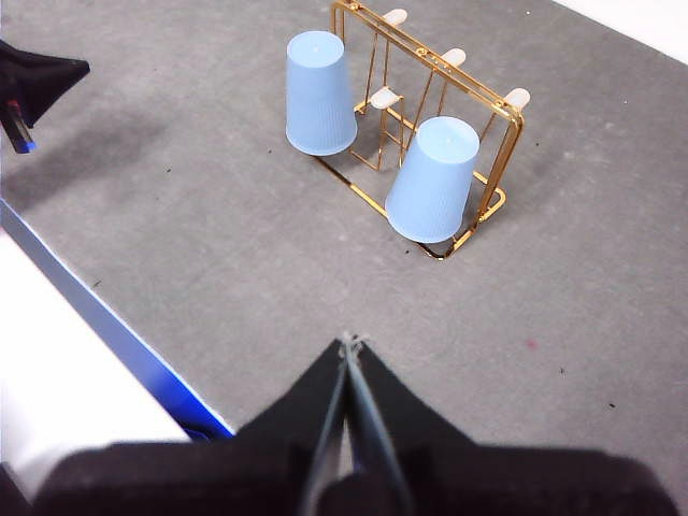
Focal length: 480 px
distance camera pixel [26, 324]
Tell me briefly.
About 47.8 cm.
Estimate how far from the lens pixel [263, 163] is. Tell me briefly.
Close to 58.4 cm.
Do you think pixel [461, 374] or pixel [122, 198] is closer to the camera? Answer in a sentence.
Pixel [461, 374] is closer to the camera.
Guess how far pixel [290, 309] is from the lens. Tell me briefly.
Looks like 49.7 cm.
From where this photo was taken, how far away is pixel [146, 389]? Answer in a sentence.
It's about 45.9 cm away.
How far from the camera would you say pixel [235, 145] is? Answer in a sentence.
It's roughly 59.6 cm from the lens.
